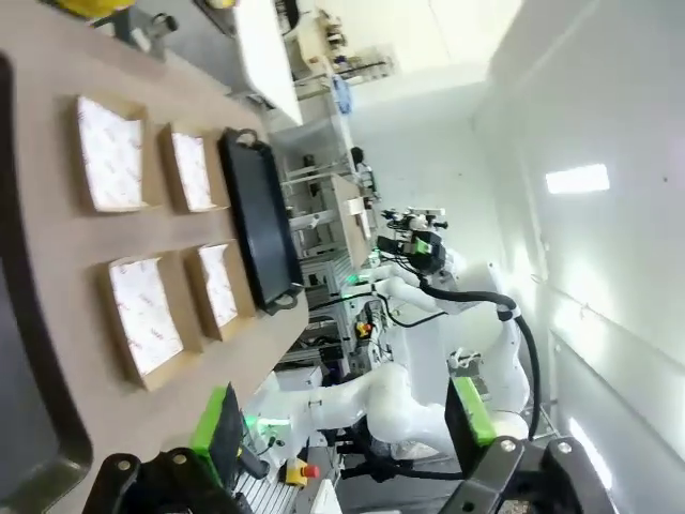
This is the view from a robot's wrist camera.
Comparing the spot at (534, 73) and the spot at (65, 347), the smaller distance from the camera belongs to the spot at (65, 347).
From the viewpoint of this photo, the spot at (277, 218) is 0.96 metres away.
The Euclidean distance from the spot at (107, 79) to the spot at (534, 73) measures 3.40 metres.
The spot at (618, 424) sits 2.48 metres from the camera.
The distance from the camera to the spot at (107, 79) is 0.40 metres.
